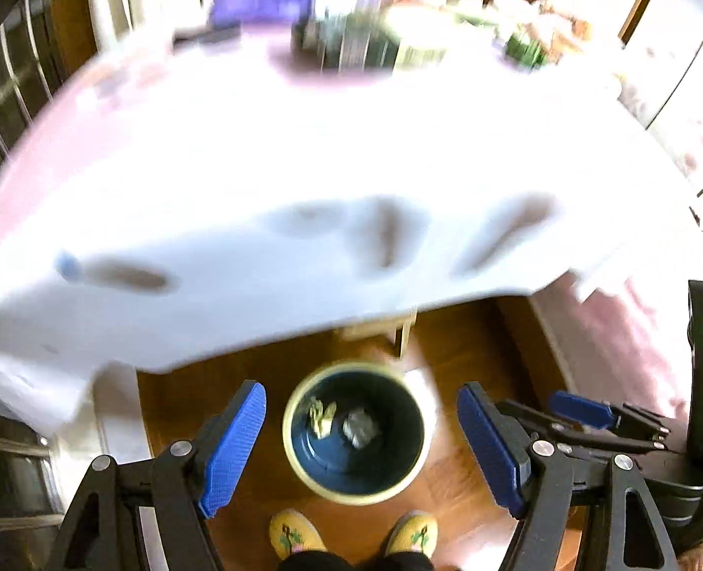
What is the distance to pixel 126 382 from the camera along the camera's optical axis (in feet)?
1.754

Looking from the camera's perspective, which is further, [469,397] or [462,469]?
[462,469]

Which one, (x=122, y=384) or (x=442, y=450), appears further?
(x=442, y=450)

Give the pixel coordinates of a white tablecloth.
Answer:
(298,177)

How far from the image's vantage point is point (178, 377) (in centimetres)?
64.3

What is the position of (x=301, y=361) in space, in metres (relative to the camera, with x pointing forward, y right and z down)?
(0.718, -0.121, 0.183)

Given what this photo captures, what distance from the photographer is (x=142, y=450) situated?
0.488 metres

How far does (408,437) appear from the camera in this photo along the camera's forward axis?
497 mm

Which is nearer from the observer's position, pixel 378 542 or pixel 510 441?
pixel 510 441

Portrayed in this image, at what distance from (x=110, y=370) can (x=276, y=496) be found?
1.494 ft

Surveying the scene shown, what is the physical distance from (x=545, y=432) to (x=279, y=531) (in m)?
0.615

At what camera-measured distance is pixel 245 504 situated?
0.525 m

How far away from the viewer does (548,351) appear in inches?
21.75

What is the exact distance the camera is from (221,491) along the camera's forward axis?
6.8 cm

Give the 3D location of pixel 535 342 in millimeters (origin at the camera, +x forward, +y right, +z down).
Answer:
(595, 414, 121)

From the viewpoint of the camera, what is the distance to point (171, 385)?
2.060 ft

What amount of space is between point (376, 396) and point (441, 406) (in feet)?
0.755

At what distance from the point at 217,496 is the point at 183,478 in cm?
1.1
